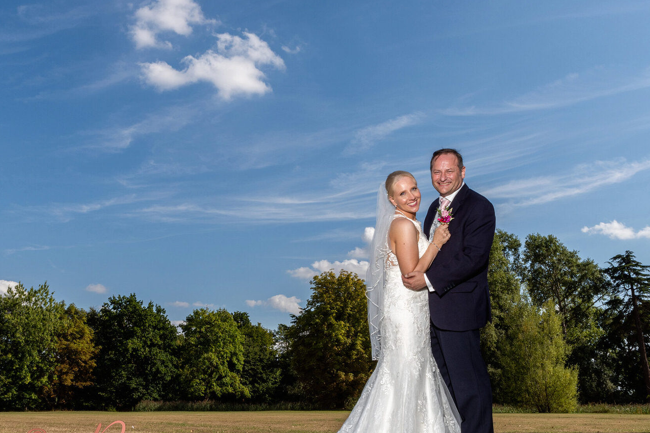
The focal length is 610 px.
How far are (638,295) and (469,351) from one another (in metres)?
49.1

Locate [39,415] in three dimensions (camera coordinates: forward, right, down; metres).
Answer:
(29.13, -14.01, 9.80)

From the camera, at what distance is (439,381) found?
6.90 m

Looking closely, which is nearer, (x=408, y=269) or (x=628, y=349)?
(x=408, y=269)

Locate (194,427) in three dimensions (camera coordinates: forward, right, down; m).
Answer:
(14.43, -3.12, 5.04)

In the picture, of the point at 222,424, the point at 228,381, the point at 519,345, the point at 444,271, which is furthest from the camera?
the point at 228,381

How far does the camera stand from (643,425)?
17.0 meters

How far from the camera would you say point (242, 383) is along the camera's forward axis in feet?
178

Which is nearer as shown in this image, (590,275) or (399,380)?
(399,380)

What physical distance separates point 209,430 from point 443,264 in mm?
9109

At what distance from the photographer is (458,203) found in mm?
6740

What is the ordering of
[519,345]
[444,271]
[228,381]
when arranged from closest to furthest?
[444,271]
[519,345]
[228,381]

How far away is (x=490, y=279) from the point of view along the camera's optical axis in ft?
155

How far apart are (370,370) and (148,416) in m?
17.8

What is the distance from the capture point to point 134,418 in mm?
21623

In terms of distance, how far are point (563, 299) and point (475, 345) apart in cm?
5267

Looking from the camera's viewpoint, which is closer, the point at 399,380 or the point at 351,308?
the point at 399,380

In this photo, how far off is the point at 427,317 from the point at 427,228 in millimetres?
1025

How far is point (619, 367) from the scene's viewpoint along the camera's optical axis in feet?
172

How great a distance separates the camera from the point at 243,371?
55.5 meters

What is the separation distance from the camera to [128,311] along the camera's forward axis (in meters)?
53.5

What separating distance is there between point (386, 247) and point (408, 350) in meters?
1.17

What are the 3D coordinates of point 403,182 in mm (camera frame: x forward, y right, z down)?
(6939, 875, -375)
